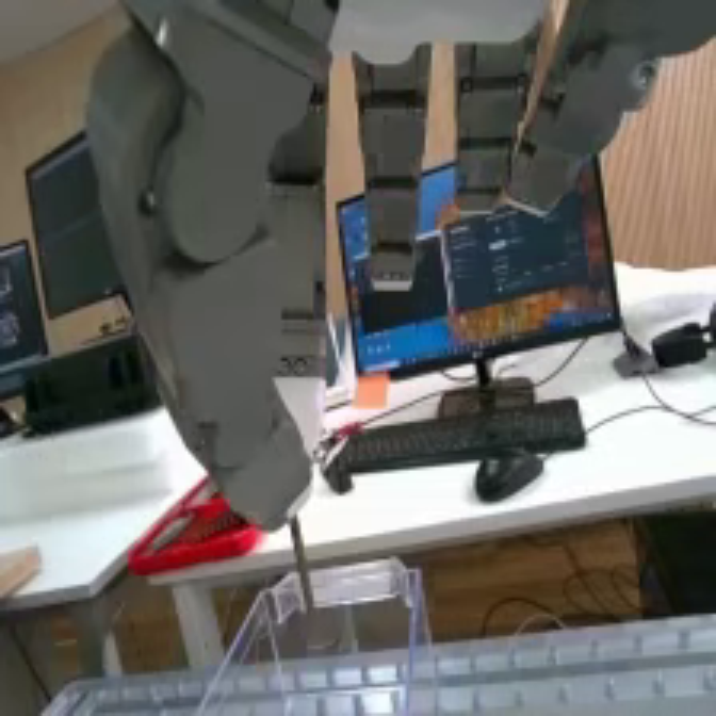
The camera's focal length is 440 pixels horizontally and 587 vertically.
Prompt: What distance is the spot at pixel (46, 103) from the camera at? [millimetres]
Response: It's 2677 mm away.

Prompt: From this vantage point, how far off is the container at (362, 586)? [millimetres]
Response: I'd say 278 mm.

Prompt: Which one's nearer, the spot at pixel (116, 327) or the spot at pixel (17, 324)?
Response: That would be the spot at pixel (116, 327).

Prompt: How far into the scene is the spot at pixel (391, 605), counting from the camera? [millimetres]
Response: 274 mm.

